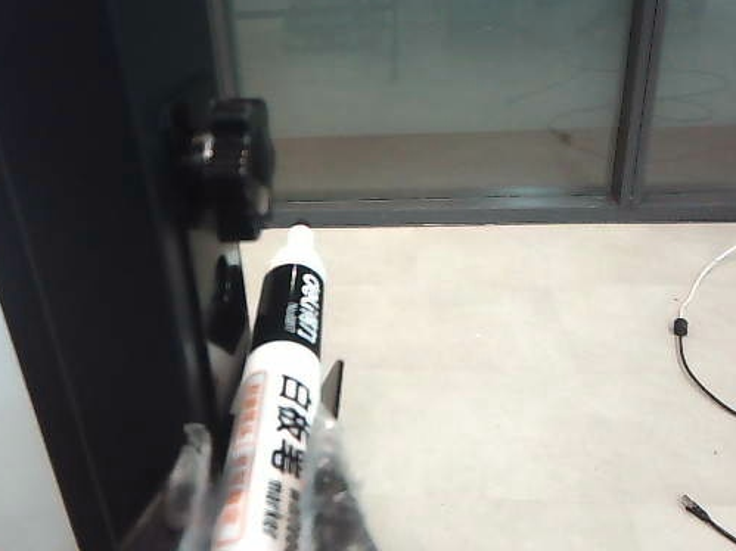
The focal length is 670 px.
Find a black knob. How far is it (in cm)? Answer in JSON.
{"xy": [233, 153], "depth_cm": 9.7}
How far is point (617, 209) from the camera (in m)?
1.809
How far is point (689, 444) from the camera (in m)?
1.152
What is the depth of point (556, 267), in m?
1.662
